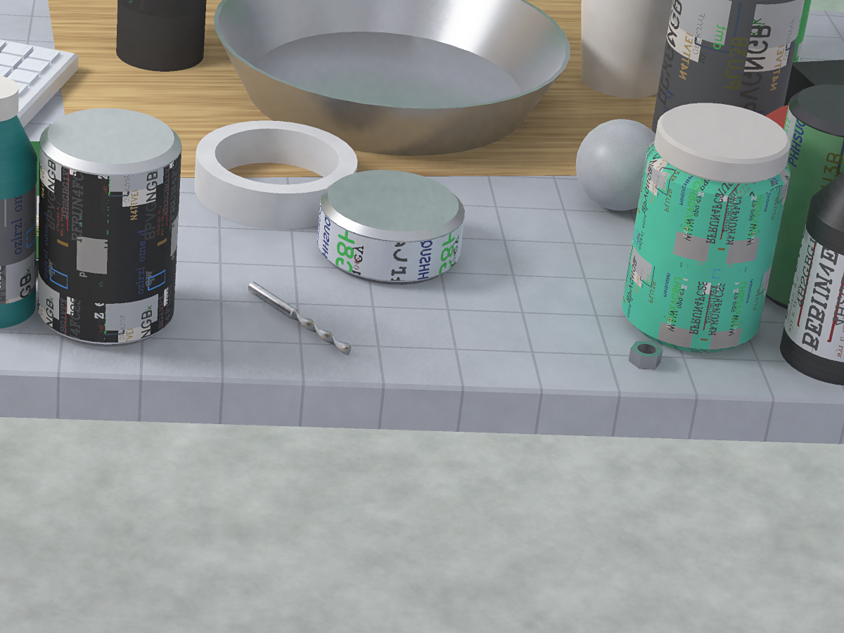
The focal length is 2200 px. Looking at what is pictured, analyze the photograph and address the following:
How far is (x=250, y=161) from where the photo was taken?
1382 mm

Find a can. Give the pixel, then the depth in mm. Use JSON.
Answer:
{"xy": [390, 227], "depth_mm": 1255}

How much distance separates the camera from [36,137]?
1387mm

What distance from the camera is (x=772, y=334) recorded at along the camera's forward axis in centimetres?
126.3

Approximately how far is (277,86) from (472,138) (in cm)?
13.0

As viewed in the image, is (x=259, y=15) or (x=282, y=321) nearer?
(x=282, y=321)

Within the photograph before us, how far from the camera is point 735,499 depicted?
2.69 meters

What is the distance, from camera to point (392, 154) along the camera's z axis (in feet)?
4.64

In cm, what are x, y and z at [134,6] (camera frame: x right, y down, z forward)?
(-19.2, -20.7, 147.0)

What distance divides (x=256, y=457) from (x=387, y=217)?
4.693ft

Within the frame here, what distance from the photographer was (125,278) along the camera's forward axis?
1.16 m

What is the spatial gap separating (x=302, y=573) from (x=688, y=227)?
4.447ft

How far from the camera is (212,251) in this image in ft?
4.21

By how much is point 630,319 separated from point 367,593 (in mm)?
1262

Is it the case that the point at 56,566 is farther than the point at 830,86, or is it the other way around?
the point at 56,566

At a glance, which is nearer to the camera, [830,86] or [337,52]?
[830,86]

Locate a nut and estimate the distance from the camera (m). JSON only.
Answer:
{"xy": [646, 355], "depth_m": 1.212}

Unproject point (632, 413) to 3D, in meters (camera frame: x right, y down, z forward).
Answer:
(0.115, 0.053, 1.199)

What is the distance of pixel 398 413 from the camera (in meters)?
1.19
